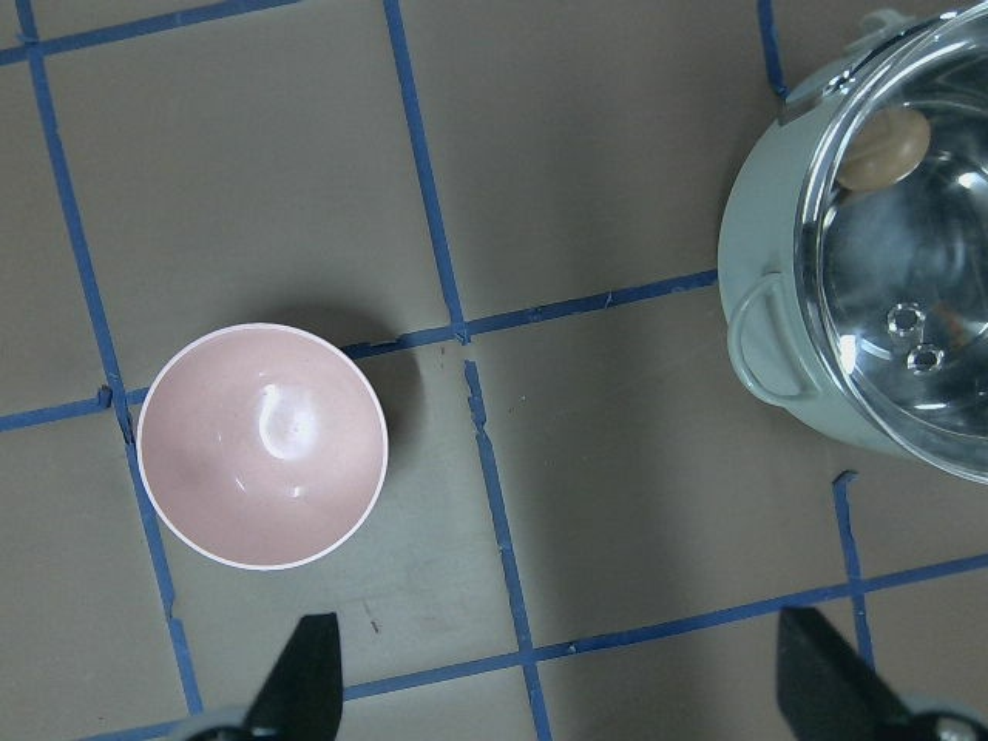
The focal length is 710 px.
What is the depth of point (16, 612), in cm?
49.8
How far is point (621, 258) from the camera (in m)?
0.487
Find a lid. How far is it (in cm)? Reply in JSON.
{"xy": [893, 219], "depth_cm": 45.0}
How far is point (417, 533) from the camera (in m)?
0.500
